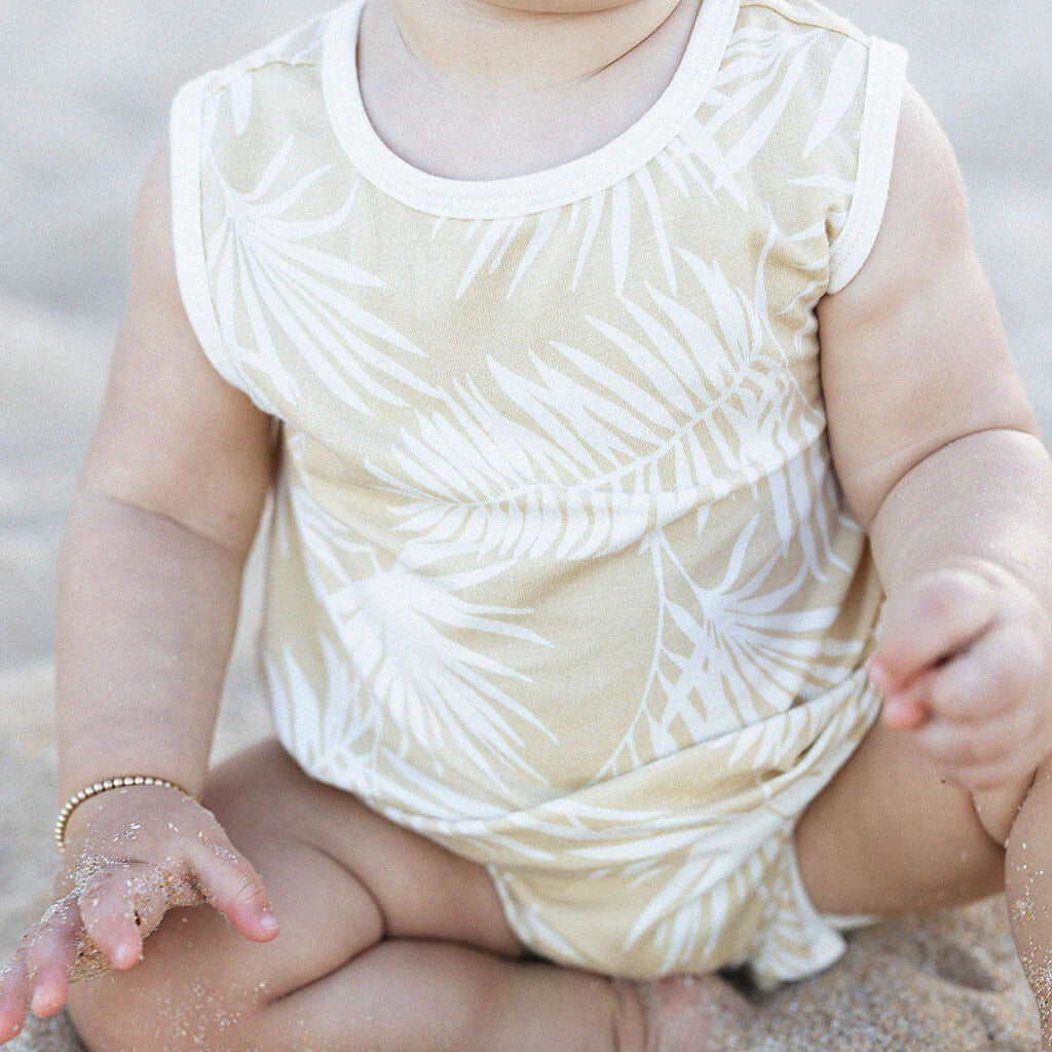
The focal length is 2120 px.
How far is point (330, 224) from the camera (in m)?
0.610
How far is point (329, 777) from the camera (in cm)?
66.5
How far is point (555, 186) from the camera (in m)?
0.585
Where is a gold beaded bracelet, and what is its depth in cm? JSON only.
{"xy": [103, 788], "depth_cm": 61.8}
